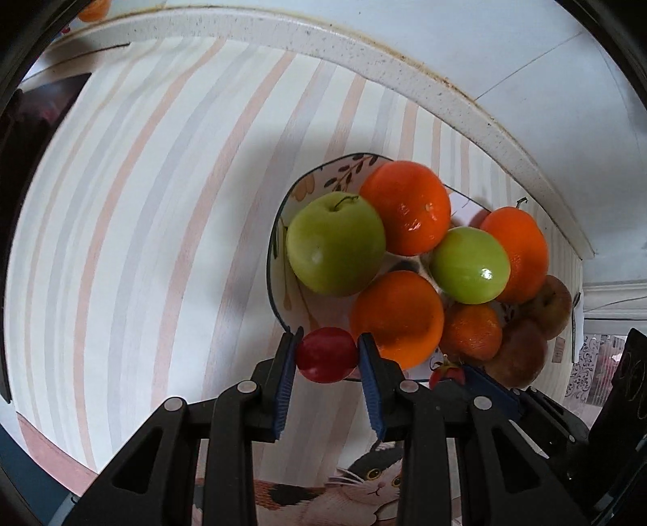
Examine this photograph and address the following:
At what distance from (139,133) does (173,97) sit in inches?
1.77

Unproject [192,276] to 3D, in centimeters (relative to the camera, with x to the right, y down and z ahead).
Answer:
(-8.9, 0.1, 15.1)

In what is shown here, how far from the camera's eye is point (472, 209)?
19.5 cm

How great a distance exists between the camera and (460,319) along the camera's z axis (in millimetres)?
157

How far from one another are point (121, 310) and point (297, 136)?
7.50 inches

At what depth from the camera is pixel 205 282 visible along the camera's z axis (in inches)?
6.05

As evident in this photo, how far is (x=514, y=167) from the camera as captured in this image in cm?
25.1

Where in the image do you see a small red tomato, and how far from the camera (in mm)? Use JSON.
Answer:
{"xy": [326, 355], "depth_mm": 109}

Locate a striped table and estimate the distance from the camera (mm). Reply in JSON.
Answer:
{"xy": [121, 242], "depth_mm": 135}

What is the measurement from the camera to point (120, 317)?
0.133m

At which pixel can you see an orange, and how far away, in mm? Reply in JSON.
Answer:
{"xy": [396, 316], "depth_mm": 130}

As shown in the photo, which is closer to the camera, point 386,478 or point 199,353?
point 199,353

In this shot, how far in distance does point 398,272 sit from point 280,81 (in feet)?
0.655

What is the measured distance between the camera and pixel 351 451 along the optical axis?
0.574ft

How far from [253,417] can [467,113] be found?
326 millimetres

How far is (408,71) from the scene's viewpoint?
17.9cm

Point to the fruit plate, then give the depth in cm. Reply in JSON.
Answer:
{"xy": [279, 259], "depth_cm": 14.3}

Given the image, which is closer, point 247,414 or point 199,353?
point 247,414

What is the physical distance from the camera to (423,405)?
6.7 centimetres

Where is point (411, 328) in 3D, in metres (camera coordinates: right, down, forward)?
(0.048, 0.030, 0.130)

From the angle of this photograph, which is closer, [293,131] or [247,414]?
[247,414]
